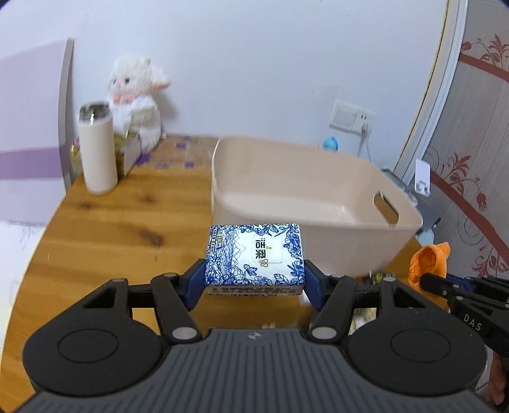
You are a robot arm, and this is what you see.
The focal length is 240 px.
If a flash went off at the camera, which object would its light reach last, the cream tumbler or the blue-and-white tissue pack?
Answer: The cream tumbler.
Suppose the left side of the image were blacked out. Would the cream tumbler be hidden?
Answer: Yes.
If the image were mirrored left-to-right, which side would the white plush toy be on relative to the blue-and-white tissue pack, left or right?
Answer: Right.
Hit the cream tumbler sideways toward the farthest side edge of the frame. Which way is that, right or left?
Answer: Right.
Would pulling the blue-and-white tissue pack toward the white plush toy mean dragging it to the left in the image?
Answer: Yes.
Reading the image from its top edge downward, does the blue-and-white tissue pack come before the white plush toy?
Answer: No.
